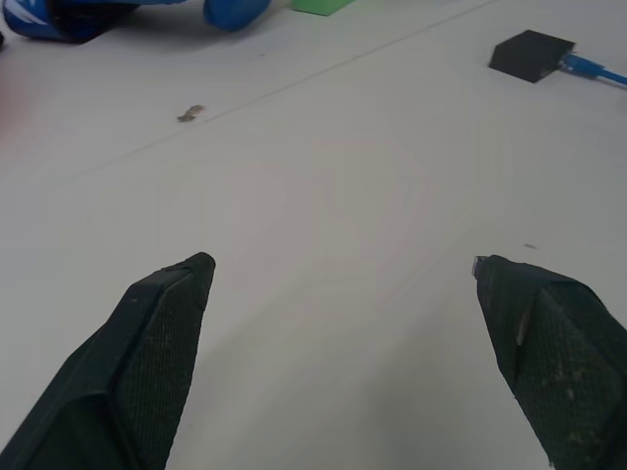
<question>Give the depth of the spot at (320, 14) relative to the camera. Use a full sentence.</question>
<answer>Looking through the camera, the spot at (320, 14) is about 42.9 centimetres away.</answer>
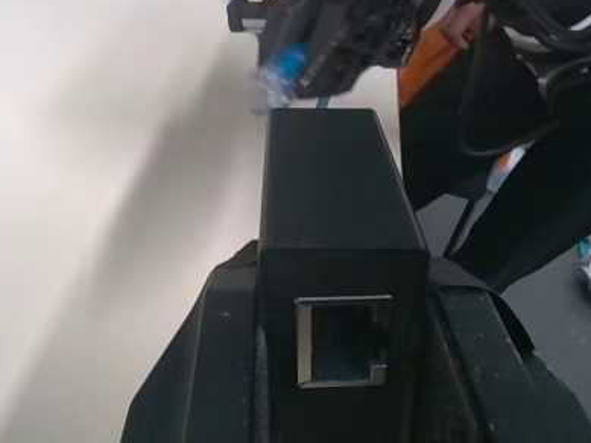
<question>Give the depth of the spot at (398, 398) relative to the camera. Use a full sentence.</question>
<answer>Looking through the camera, the spot at (398, 398) is about 7.7 centimetres away.</answer>
